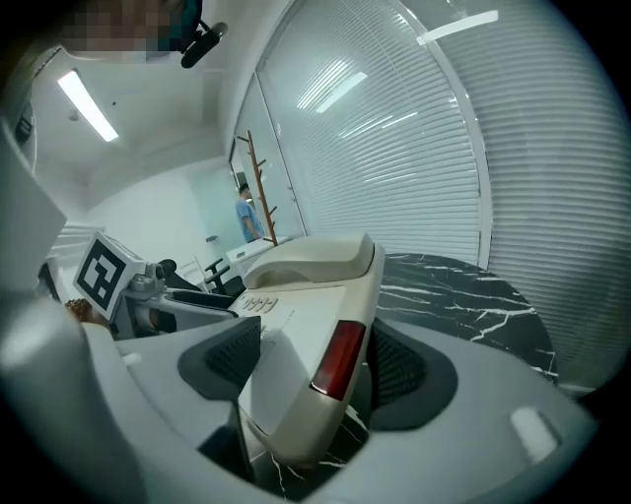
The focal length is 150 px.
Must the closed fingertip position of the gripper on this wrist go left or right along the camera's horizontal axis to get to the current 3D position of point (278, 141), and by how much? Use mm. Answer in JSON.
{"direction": "left", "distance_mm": 262}

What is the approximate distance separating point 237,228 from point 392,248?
2.723m

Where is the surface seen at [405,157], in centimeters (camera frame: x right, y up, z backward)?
(33.8, 34.0, -44.5)

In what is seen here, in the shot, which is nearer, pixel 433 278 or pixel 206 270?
pixel 433 278

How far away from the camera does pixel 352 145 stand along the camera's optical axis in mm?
586

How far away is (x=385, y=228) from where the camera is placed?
64.6cm

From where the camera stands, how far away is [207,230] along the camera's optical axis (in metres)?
2.328

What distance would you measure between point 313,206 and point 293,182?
255mm

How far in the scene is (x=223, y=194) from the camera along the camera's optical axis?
7.911ft

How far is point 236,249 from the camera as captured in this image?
1731 millimetres

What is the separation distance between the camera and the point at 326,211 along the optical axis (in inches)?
35.57

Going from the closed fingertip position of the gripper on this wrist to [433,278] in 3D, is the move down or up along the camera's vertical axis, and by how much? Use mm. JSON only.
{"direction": "down", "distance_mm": 36}

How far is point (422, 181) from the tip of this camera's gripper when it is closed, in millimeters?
596

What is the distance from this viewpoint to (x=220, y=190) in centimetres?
236.9

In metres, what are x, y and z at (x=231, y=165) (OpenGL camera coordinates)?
(-1.583, 1.592, -2.409)

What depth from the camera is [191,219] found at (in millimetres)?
2151

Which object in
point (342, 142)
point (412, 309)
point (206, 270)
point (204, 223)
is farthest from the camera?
point (204, 223)

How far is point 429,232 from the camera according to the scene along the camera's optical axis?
0.490 m

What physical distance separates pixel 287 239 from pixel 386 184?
1.059 m

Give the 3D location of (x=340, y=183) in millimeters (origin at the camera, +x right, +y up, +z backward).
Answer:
(140, 345, -737)

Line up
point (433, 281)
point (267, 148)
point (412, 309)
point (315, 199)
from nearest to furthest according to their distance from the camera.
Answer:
1. point (412, 309)
2. point (433, 281)
3. point (315, 199)
4. point (267, 148)

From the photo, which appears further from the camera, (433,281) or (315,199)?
(315,199)

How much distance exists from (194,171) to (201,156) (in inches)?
13.13

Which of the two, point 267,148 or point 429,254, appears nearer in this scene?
point 429,254

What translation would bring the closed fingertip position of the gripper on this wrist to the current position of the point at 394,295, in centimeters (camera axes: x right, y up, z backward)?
(23.2, -7.8, -26.8)

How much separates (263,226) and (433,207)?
1.962 meters

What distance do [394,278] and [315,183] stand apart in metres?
0.705
